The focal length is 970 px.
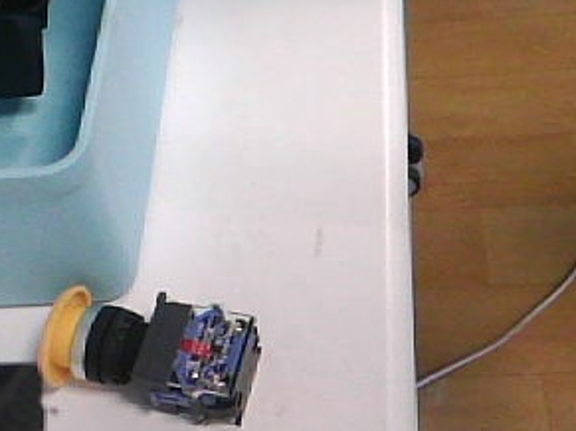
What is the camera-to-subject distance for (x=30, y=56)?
443 millimetres

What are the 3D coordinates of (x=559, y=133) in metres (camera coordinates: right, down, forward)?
(0.410, -0.124, 1.445)

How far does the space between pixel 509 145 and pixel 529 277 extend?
225 millimetres

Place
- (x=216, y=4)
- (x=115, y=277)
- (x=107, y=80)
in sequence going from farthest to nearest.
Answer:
1. (x=216, y=4)
2. (x=115, y=277)
3. (x=107, y=80)

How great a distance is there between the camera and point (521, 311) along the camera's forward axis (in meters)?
1.298

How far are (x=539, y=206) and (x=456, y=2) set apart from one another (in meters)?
0.428

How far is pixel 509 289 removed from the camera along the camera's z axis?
1318mm

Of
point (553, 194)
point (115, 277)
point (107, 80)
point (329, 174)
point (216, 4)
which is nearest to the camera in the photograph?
point (107, 80)

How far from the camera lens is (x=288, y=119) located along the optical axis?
46.3cm

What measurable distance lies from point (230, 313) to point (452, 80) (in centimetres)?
118.2

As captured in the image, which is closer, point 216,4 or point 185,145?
point 185,145

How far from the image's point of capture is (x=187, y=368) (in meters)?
0.363

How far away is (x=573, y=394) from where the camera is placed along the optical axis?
1.232 meters

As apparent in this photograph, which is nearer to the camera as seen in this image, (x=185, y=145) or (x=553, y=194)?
(x=185, y=145)

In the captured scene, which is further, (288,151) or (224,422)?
(288,151)

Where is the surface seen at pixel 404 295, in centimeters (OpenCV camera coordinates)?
(4.8, 3.3, 40.2)

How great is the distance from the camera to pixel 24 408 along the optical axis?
103 millimetres

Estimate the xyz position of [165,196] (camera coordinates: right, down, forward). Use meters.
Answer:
(-0.056, -0.009, 0.446)

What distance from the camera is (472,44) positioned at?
155.9 cm

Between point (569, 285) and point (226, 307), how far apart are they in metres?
0.989

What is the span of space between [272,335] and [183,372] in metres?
0.050

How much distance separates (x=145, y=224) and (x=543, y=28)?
1260 millimetres

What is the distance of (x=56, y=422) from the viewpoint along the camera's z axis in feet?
1.285
